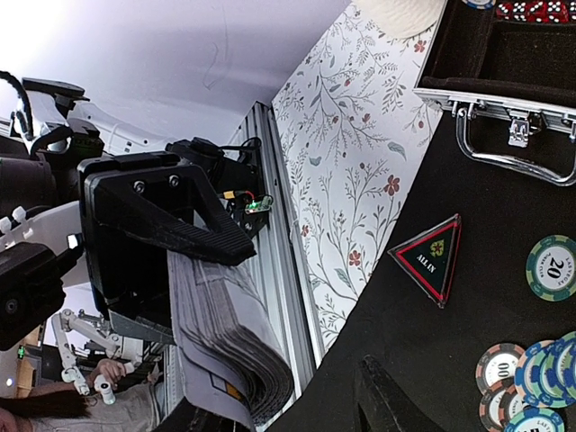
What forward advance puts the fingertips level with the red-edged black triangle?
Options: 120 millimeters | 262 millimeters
120 millimeters

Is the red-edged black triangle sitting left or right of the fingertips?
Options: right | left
right

